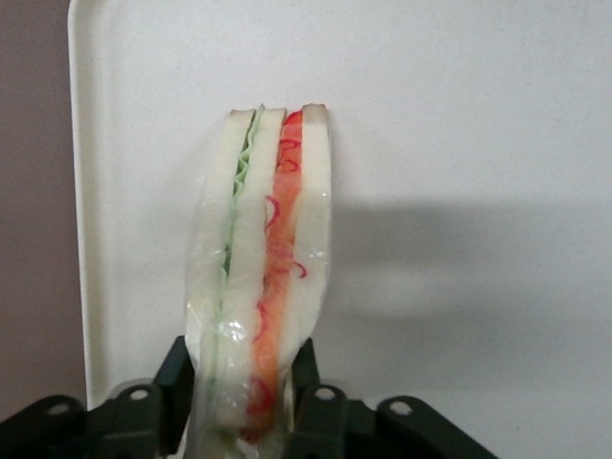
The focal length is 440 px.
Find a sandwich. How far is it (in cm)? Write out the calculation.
Position in the image: (259, 270)
Opposite edges: (185, 290), (323, 296)
Span in the image = √((323 - 185)² + (296 - 290)²) = 138 px
Physical span ≈ 4.6 cm
Distance from the camera = focal length × physical span / span in the image = 440 × 4.6 / 138 = 14.7 cm
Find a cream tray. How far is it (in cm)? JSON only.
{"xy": [476, 113], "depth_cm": 20.1}
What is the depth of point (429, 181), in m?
0.21
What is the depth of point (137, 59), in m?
0.21
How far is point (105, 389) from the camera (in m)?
0.24
